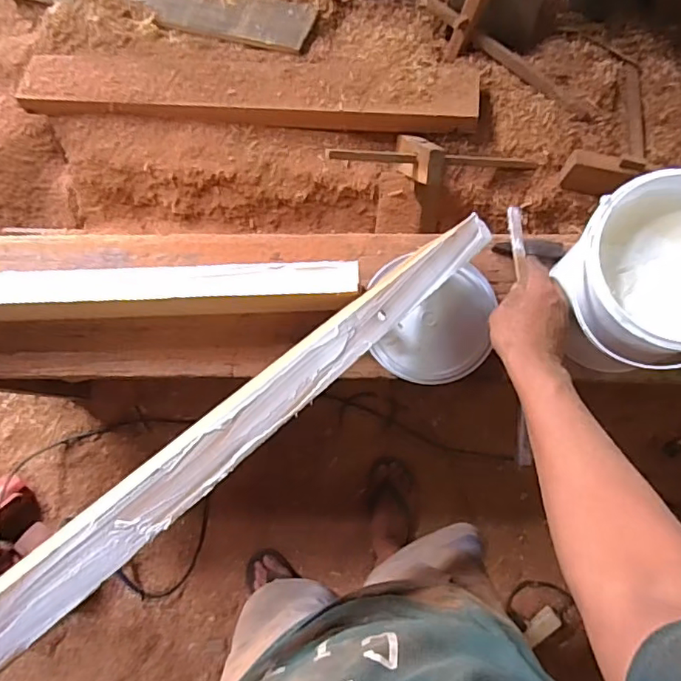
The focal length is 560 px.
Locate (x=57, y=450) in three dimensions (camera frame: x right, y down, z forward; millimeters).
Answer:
(-687, 270, 1373)

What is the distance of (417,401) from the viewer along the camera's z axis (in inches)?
54.20

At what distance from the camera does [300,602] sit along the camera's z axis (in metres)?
0.822

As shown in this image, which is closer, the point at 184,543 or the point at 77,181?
the point at 77,181

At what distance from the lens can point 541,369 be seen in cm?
52.9

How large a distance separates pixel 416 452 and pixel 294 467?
1.001ft

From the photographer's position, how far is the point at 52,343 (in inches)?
31.11

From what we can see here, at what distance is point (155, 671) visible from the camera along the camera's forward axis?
1.329 meters

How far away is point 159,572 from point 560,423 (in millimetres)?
1200

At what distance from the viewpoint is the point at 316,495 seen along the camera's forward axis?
136.9cm

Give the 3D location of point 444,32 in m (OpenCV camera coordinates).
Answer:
(0.183, -0.536, 0.983)

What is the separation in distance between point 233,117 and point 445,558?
2.502 ft

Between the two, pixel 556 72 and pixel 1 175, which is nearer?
pixel 556 72

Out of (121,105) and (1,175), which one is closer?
(121,105)

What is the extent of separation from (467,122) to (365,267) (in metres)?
0.323

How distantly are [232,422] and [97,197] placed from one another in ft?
2.382

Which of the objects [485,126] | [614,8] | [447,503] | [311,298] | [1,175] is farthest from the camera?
[447,503]

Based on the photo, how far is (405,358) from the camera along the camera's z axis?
717 millimetres

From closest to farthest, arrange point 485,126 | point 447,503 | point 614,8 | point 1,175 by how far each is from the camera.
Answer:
1. point 485,126
2. point 614,8
3. point 1,175
4. point 447,503

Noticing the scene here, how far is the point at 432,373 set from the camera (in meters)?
0.710

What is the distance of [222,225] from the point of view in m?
0.990

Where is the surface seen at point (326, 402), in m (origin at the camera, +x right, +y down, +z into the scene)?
(-0.034, 0.156, 1.388)

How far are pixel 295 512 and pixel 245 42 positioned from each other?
1.015 meters
